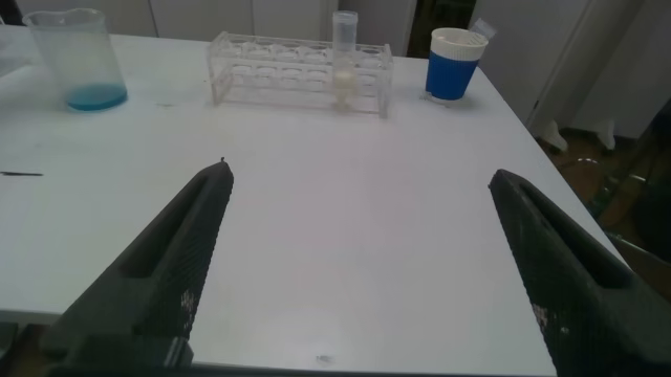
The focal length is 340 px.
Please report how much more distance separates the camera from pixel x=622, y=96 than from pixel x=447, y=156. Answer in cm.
125.7 centimetres
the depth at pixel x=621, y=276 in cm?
7.1 centimetres
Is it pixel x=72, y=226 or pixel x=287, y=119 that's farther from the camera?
pixel x=287, y=119
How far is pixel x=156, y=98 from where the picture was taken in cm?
47.0 centimetres
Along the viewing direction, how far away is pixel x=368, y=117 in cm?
46.4 centimetres
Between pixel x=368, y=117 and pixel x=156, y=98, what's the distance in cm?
29.5 centimetres
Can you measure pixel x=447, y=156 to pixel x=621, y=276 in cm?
34.9 centimetres
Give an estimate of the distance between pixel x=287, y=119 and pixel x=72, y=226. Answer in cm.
25.9 centimetres
